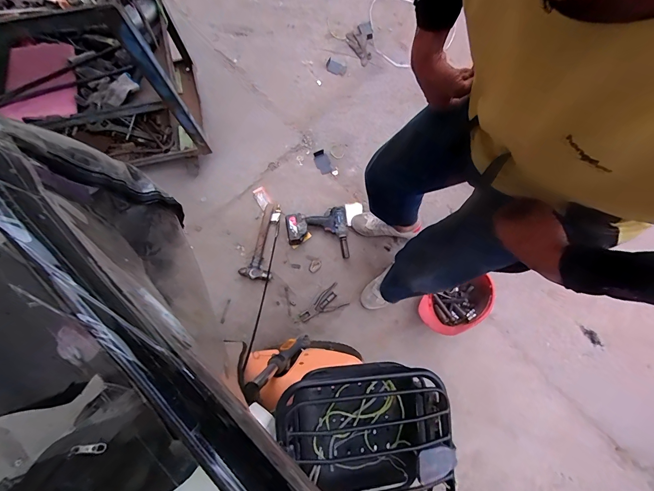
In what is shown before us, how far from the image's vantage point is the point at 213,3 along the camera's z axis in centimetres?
141.3

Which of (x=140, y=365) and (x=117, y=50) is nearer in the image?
(x=140, y=365)

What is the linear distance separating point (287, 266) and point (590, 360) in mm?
1147

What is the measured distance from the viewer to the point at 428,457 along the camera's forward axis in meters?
0.553

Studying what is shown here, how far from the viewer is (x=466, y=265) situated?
0.701 metres

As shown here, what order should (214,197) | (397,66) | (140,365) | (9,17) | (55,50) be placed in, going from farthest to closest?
(397,66) → (214,197) → (55,50) → (9,17) → (140,365)

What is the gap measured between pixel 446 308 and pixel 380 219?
40.3cm

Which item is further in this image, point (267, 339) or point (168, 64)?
point (267, 339)

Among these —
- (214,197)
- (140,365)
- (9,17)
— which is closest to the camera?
(140,365)

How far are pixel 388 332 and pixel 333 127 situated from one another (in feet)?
2.778

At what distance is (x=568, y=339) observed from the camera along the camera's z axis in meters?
1.234

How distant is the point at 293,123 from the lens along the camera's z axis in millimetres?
1383

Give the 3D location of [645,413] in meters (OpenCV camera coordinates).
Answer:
(1.092, 0.577, 1.143)

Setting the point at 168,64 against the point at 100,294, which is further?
the point at 168,64

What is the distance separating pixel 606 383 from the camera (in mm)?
1178

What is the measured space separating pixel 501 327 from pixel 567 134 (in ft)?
3.658

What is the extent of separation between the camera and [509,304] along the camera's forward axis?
1216 millimetres

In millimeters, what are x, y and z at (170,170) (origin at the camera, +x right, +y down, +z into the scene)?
(-548, -263, 1174)

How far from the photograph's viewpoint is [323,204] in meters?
1.319

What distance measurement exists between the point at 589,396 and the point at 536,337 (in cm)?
25.2

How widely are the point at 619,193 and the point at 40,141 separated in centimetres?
45.8

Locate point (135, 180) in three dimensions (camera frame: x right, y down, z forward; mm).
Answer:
(-216, -73, 378)

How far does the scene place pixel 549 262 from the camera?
41.3 centimetres
